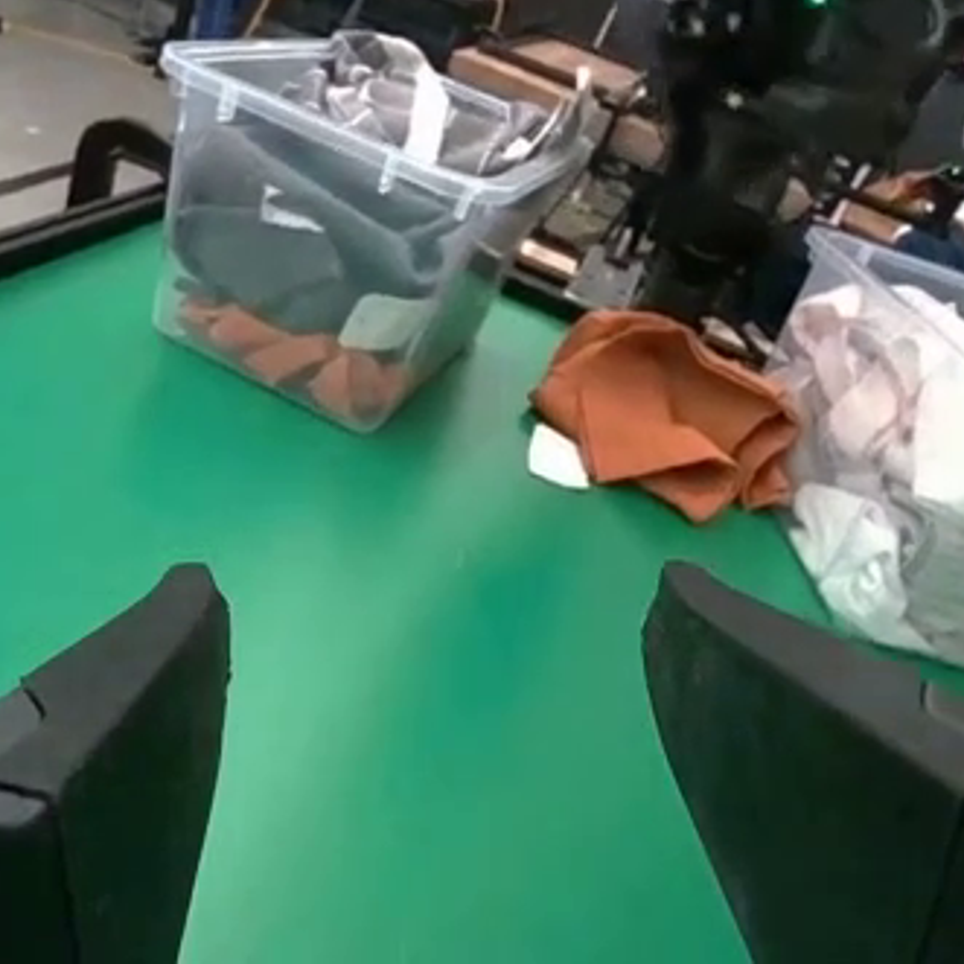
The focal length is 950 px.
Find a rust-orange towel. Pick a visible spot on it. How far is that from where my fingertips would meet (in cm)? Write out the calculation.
Where the fingertips would meet: at (434, 614), depth ≈ 11.0 cm
Rust-orange towel: at (677, 420), depth ≈ 58.0 cm
Ahead = object depth − fingertip depth = 58.0 − 11.0 = 47.0 cm
Right of the fingertips ≈ 19.3 cm
Down from the fingertips ≈ -3.7 cm
Straight-line distance = √(ahead² + right² + down²) = √(47.0² + 19.3² + (-3.7)²) = 50.9 cm
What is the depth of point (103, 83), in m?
4.284
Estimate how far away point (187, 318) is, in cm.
49.3
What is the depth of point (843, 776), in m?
0.069
